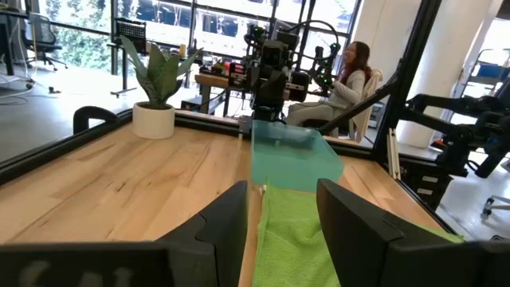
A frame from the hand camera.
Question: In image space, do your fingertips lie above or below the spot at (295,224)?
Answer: Above.

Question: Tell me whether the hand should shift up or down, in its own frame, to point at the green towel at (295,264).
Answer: Down.

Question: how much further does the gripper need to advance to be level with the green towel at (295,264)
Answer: 154mm.

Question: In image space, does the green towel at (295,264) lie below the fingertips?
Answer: Yes.

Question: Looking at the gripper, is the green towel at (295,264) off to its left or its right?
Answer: Right.

